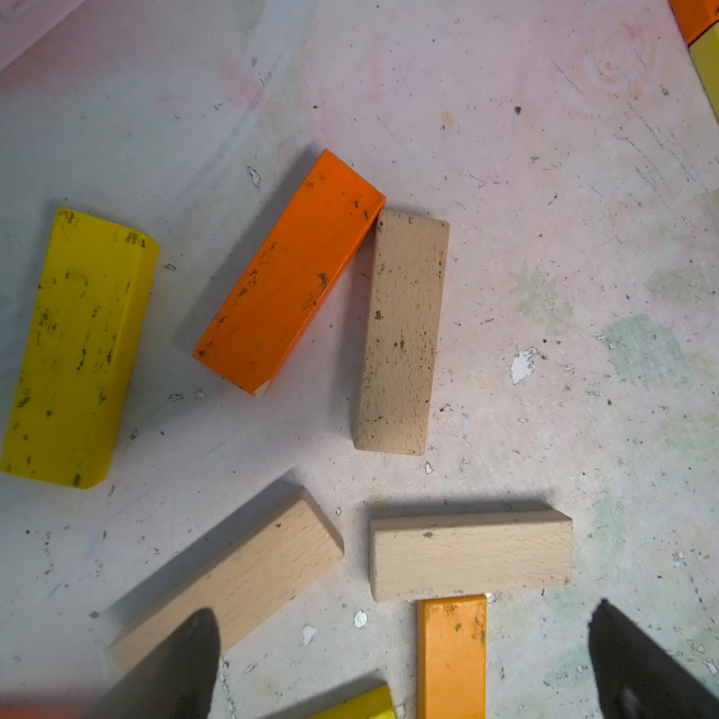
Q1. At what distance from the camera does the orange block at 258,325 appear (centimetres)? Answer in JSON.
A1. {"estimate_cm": 15.1}

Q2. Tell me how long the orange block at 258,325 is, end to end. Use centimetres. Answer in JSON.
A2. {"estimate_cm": 8.7}

